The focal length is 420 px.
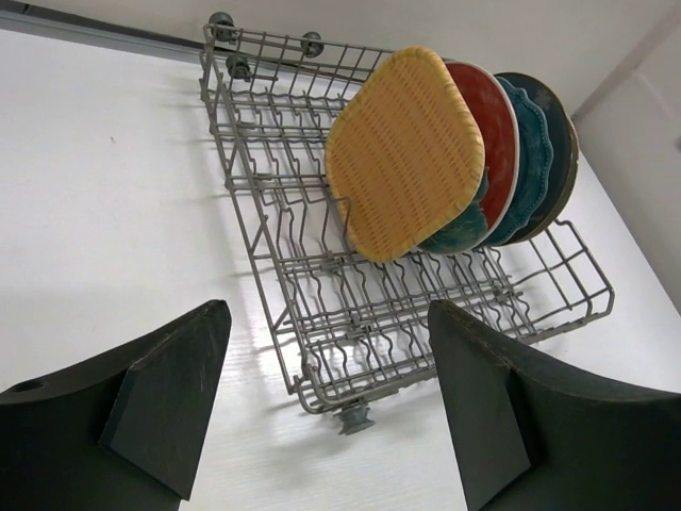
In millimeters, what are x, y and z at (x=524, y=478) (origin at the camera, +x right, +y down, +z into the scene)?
(33, 39, 75)

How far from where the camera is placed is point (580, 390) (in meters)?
0.067

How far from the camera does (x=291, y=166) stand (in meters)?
0.534

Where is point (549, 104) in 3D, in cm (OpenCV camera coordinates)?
(22.2, -16.8, 44.3)

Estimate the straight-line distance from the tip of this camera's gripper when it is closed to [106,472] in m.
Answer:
0.087

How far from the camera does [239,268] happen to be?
1.443ft

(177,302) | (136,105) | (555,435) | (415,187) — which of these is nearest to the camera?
(555,435)

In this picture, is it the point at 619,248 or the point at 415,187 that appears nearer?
the point at 415,187

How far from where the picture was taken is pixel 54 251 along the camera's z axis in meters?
0.375

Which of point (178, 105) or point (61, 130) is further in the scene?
point (178, 105)

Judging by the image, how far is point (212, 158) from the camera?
0.497 meters

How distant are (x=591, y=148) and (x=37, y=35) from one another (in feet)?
3.276

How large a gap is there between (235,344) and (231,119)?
24.8cm

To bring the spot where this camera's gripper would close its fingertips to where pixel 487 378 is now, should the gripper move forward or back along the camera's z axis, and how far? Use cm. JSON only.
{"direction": "back", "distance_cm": 5.8}

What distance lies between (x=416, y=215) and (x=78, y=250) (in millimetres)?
327

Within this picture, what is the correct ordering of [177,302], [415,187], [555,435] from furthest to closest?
[415,187], [177,302], [555,435]

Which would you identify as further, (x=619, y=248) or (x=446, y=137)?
(x=619, y=248)

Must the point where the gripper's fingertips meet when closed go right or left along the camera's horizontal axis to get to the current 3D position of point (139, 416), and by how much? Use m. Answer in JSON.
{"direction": "left", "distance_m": 0.036}

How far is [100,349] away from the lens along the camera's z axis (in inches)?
13.90

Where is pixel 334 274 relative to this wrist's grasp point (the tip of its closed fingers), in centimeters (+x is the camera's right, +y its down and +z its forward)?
(-0.4, -0.1, 33.0)

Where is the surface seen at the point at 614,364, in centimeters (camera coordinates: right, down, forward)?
(38.7, 14.7, 58.8)

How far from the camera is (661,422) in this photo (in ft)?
0.150

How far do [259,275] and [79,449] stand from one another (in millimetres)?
382

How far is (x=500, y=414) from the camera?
0.085 meters

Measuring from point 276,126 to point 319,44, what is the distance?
12.4 cm

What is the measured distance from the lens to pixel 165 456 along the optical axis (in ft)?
0.320

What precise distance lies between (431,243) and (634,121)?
648 millimetres
